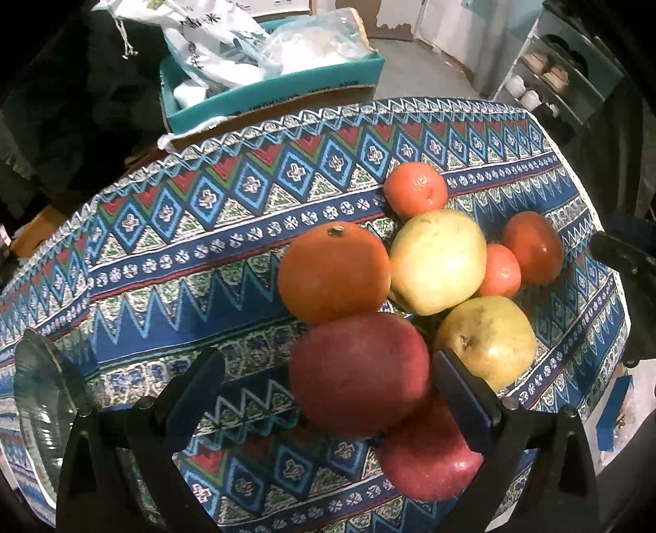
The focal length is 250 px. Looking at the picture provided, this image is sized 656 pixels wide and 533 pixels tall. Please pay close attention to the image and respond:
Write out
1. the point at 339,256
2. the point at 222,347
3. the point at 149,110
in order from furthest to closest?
the point at 149,110
the point at 222,347
the point at 339,256

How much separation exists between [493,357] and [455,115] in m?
0.261

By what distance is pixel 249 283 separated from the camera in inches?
6.52

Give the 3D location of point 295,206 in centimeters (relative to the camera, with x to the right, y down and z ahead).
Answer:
(-2.3, -5.3, 18.4)

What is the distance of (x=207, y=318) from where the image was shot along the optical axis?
0.500ft

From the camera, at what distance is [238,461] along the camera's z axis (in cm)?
12.2

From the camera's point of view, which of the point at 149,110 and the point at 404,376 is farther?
the point at 149,110

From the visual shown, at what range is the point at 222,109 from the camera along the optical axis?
0.851 feet

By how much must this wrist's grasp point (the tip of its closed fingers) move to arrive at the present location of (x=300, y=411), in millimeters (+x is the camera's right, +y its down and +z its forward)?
(-17, 52, 15)

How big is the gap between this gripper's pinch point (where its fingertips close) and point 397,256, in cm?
6.3

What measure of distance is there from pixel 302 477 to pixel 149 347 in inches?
5.28

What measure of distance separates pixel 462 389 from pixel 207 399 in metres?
0.100

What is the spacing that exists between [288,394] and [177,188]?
0.575 ft

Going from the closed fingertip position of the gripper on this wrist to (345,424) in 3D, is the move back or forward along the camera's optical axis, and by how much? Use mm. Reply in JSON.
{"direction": "back", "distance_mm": 37}

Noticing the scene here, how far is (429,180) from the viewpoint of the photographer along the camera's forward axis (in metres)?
0.156

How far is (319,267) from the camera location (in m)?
0.123

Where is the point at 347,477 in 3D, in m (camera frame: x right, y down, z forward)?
(0.015, 0.137, 0.131)

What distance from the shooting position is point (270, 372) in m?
0.150

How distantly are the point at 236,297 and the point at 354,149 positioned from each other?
0.500 ft

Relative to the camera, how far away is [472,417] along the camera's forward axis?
6.6cm

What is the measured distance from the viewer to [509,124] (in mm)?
226

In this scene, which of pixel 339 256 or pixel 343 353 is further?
pixel 339 256

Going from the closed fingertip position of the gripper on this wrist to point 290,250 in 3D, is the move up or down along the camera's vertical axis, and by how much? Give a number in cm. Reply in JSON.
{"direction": "up", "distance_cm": 4.8}

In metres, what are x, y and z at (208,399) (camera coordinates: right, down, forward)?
(-0.049, 0.052, 0.088)

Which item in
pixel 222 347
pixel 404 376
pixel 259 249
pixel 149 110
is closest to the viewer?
pixel 404 376

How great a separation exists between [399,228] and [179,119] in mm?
303

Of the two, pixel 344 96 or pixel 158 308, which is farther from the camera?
pixel 344 96
